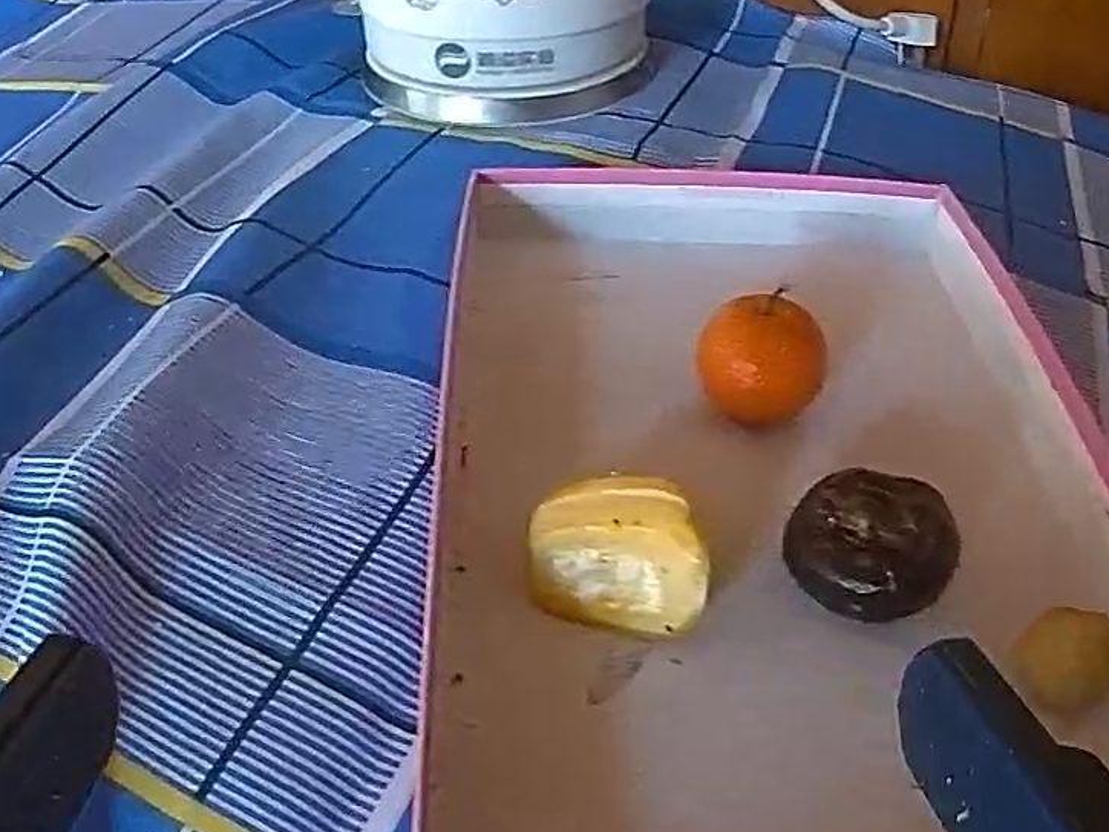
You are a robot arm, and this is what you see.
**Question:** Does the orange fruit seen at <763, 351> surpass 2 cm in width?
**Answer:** yes

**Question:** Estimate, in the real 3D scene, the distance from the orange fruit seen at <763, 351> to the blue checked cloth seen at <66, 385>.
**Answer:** 23.2 cm

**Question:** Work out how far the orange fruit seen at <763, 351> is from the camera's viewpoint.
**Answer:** 26.5 cm

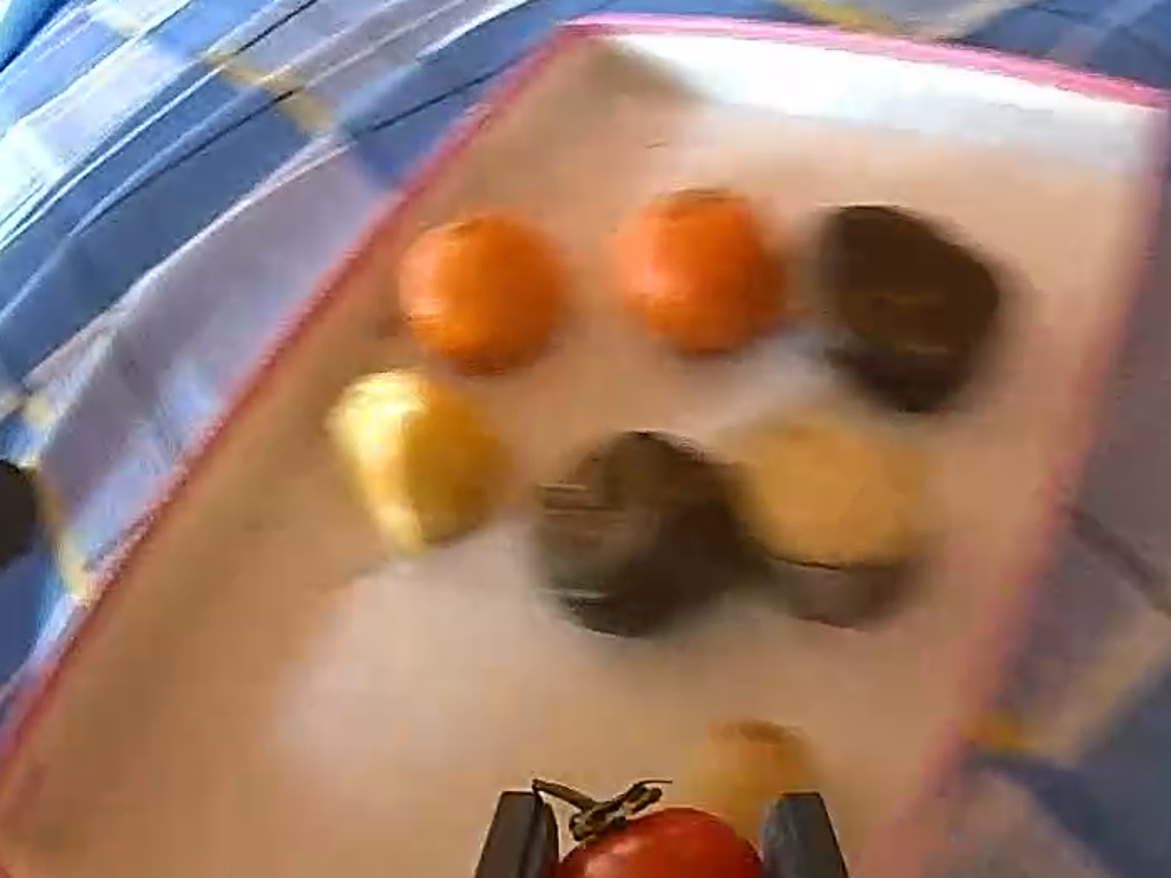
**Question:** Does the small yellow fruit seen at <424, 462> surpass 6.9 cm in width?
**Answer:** no

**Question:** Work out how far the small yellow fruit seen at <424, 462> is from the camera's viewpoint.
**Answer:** 22.3 cm

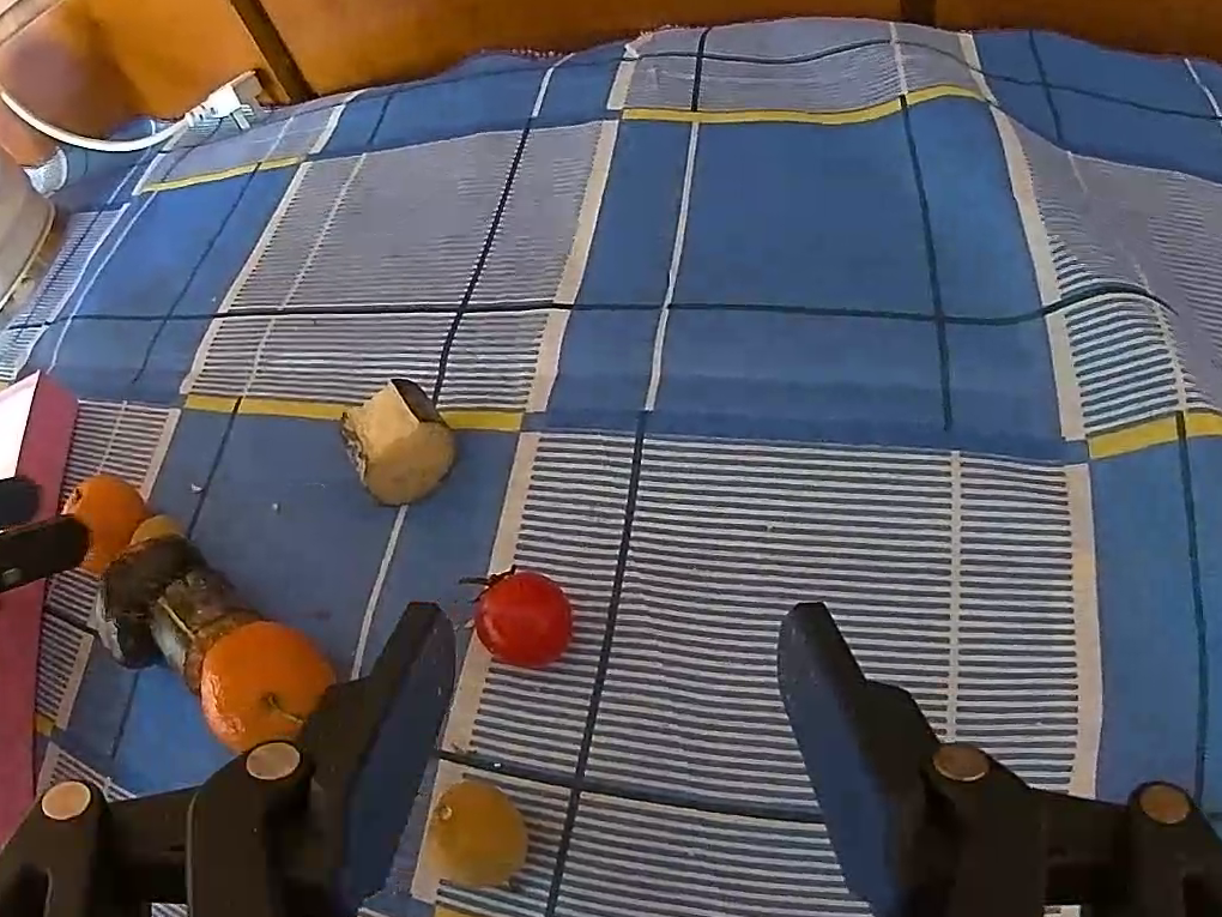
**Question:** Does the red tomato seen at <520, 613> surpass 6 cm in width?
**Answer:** no

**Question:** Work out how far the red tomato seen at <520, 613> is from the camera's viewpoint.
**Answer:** 18.8 cm

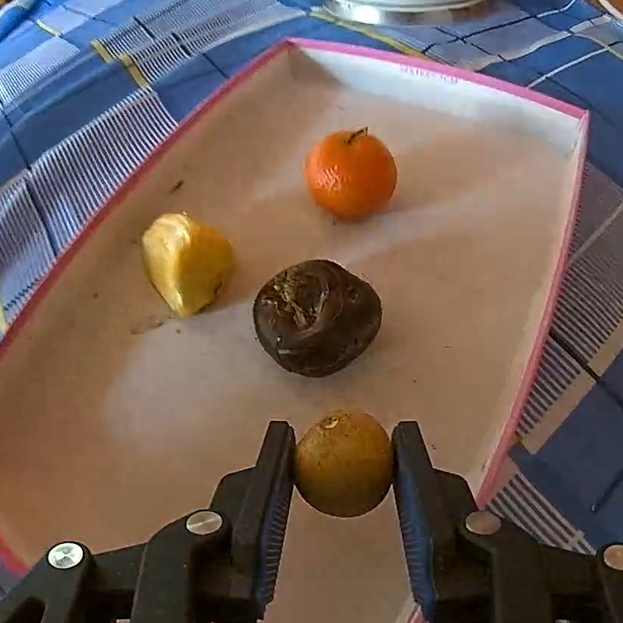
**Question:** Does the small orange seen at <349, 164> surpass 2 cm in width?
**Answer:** yes

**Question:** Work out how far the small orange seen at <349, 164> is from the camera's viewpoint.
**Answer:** 18.4 cm

